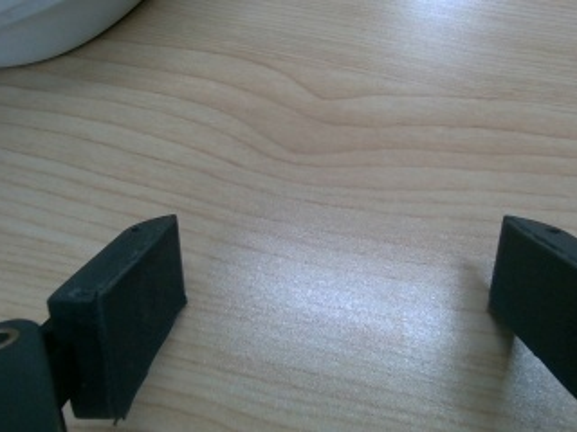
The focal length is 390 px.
Prompt: Depth to the surface at (316,33), please. I need it in inches. Reply in plain English.
Response: It's about 5.9 inches away.

Prompt: Depth to the surface at (558,391), please. I need it in inches. Reply in plain English.
Response: It's about 3.5 inches away.

Prompt: Depth to the surface at (455,393), please. I need it in inches. Reply in plain English.
Response: It's about 3.6 inches away.

